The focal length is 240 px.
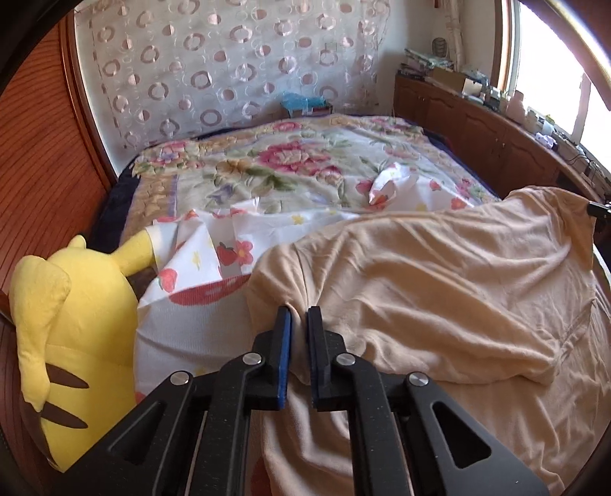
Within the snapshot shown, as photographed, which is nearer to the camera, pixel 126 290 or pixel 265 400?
pixel 265 400

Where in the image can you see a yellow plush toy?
(73, 332)

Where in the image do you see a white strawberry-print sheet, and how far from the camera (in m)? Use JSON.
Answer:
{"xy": [214, 260], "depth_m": 0.381}

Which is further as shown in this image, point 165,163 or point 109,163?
point 109,163

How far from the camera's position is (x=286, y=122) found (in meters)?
1.003

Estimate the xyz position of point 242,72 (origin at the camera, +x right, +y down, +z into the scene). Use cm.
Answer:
(-39.4, -126.1, 121.0)

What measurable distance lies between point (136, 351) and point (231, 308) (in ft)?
0.267

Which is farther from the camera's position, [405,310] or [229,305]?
[229,305]

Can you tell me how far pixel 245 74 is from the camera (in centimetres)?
122.8

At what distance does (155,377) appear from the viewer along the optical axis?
0.386 ft

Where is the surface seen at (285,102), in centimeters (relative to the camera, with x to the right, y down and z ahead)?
(-10.7, -109.5, 141.1)

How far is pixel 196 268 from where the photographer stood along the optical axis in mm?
302

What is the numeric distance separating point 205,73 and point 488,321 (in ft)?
5.914

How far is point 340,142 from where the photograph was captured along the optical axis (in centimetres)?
85.2

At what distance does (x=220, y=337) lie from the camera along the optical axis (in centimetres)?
13.7

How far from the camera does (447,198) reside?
46.8cm

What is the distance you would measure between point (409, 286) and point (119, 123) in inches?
79.33

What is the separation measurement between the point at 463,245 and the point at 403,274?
0.071 meters

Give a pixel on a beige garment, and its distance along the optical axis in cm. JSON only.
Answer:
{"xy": [439, 290], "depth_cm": 13.3}

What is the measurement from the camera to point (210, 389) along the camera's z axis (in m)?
0.065
